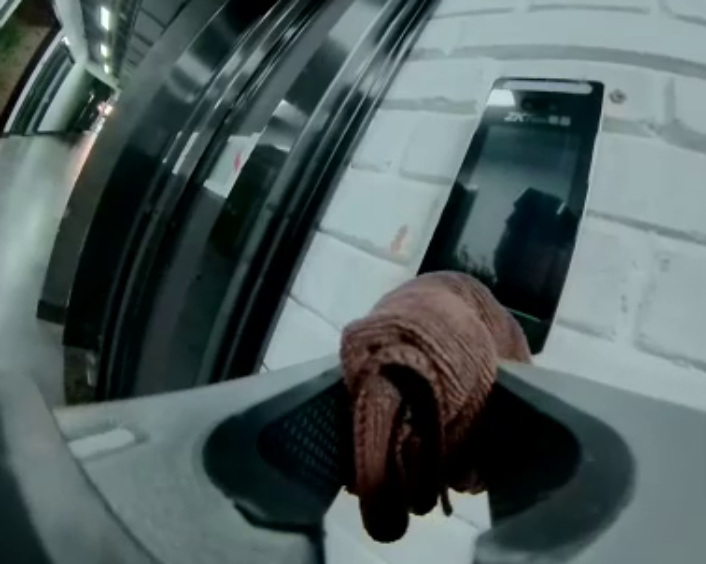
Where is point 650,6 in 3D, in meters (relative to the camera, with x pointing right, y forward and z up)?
(0.233, 0.074, 0.214)

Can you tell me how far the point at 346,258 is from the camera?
0.714 feet

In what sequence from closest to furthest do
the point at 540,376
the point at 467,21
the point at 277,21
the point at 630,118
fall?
the point at 540,376
the point at 630,118
the point at 467,21
the point at 277,21

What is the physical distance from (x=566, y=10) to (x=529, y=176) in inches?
7.72

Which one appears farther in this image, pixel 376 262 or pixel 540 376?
pixel 376 262

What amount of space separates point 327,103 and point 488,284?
200mm

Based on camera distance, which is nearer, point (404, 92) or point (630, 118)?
point (630, 118)

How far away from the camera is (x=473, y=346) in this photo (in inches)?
3.26

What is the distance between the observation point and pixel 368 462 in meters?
0.086

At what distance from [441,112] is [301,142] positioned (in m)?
0.119

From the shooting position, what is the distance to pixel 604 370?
0.107 meters

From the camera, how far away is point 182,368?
0.865ft

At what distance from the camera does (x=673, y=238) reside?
3.44 inches

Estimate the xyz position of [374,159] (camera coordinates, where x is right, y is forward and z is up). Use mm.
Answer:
(15, 219, 100)

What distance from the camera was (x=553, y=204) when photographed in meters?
0.109

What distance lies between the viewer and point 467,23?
183 millimetres

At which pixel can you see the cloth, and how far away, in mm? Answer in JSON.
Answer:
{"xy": [423, 381], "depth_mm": 78}

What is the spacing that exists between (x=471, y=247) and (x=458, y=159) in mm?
79
